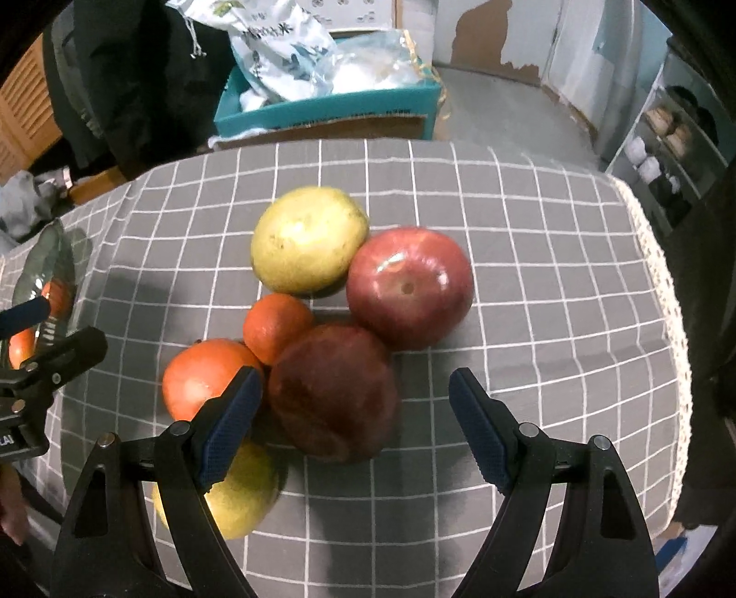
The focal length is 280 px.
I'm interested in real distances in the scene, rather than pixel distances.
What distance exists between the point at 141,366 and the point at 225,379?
4.58 inches

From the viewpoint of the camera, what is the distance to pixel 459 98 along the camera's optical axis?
3.068 ft

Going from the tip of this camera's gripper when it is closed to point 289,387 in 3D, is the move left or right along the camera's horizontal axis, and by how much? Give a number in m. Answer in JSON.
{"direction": "left", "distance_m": 0.031}

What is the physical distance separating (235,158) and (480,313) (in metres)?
0.26

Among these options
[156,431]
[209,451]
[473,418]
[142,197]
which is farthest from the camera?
[142,197]

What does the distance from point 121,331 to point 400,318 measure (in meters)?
0.23

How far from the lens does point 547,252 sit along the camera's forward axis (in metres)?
0.20

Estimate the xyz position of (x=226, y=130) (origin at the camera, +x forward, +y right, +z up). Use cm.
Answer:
(34.5, -19.7, 25.4)

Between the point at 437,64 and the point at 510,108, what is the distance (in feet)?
1.62

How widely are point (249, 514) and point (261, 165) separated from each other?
268 millimetres

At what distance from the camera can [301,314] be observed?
162 millimetres

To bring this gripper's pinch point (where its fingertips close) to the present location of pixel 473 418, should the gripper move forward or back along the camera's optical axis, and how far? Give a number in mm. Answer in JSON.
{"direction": "back", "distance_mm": 44}

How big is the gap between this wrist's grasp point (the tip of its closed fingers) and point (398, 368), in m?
0.06

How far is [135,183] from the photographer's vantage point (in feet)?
0.79

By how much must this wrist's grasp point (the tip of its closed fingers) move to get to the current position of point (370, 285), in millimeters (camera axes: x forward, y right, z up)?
(20, 7, 43)

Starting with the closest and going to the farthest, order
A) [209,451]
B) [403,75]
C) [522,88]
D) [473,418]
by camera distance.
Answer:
[209,451] < [473,418] < [403,75] < [522,88]

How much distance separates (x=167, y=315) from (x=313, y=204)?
151 mm

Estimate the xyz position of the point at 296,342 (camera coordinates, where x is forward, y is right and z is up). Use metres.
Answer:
(0.136, -0.029, -0.022)

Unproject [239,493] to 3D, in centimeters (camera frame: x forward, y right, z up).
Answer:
(10.7, -5.8, -9.6)

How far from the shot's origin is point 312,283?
0.548 ft

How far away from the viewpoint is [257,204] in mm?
230

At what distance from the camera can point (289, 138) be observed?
0.38m

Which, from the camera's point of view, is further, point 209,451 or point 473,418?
point 473,418

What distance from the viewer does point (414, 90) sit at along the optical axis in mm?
329

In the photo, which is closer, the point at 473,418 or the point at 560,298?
the point at 473,418

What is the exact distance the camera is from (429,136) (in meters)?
0.42
